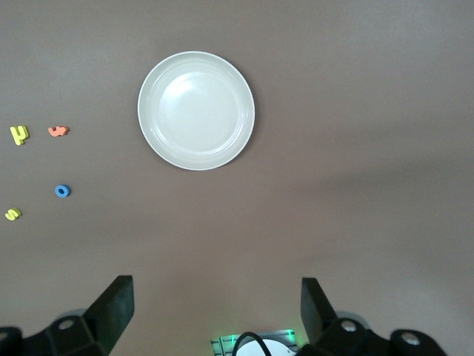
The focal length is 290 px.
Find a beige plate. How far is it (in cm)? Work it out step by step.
Location: (196, 110)
Edge pixels: (196, 51), (196, 170)
Span in the image = 170 - 51 = 119 px
Actual span ≈ 20.0 cm
Distance = focal length × actual span / span in the image = 290 × 20.0 / 119 = 48.7 cm
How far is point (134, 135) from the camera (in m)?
0.523
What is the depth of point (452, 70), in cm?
48.0
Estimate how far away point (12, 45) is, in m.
0.479
